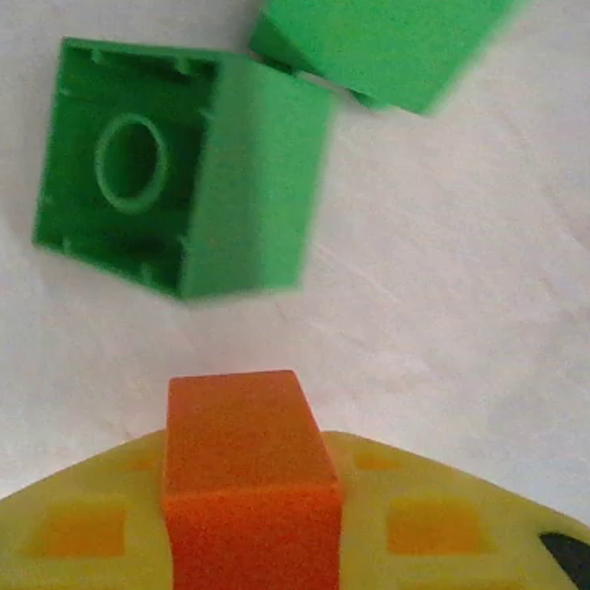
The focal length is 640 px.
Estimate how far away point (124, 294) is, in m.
0.110
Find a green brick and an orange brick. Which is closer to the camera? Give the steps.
Green brick: pixel (184, 157), depth ~ 8.7 cm
Orange brick: pixel (253, 493), depth ~ 6.4 cm
Comparison: 6.4 < 8.7
Closer: orange brick
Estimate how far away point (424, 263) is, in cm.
11.8
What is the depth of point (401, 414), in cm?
12.2
